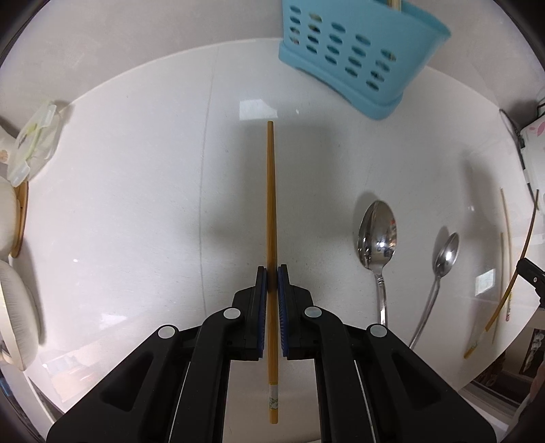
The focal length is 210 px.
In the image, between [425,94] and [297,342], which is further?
[425,94]

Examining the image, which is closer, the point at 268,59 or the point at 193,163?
the point at 193,163

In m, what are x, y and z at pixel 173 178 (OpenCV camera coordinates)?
(-0.092, -0.043, 0.183)

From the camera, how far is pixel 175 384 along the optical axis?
0.048m

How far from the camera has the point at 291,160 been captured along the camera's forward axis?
0.184 m

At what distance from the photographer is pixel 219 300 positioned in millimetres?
166

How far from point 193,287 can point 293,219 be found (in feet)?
0.341

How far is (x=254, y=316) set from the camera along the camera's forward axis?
7.7 centimetres

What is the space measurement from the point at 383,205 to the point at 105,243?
10.61 inches

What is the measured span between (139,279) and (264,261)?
0.124 m

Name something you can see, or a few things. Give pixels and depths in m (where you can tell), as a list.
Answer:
- brown chopstick (271,191)
- clear lid (31,143)
- blue slotted utensil holder (354,58): 0.137 m

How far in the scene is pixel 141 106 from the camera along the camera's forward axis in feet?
0.650

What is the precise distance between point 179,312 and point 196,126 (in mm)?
181

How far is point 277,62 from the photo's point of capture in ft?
0.670

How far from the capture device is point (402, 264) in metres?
0.169

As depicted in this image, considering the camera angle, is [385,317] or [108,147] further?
[108,147]

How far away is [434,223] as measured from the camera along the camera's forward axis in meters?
0.174

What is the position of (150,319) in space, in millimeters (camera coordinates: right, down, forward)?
(-116, 93, 163)
